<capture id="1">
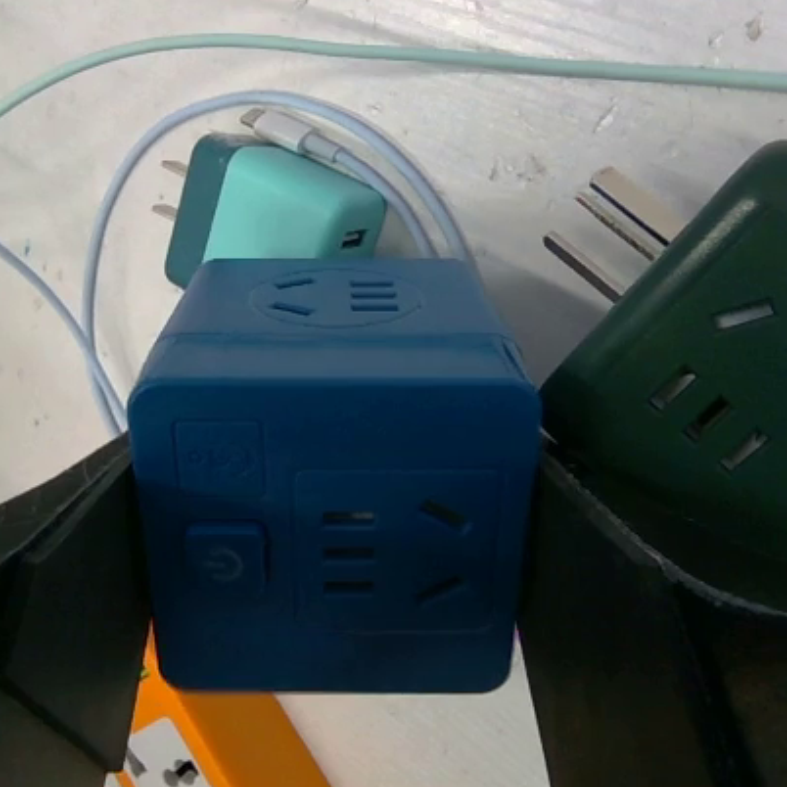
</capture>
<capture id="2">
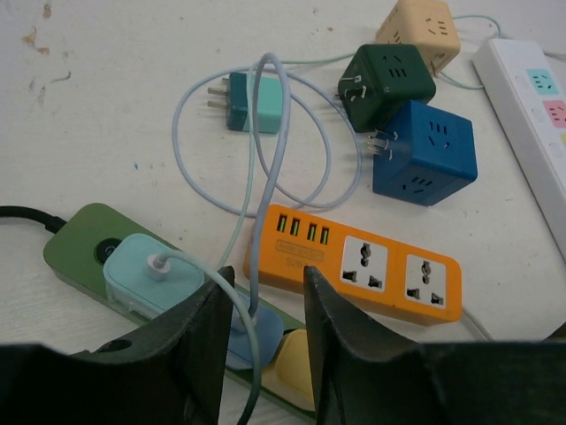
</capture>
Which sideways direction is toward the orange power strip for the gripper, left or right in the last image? right
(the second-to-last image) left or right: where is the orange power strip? left
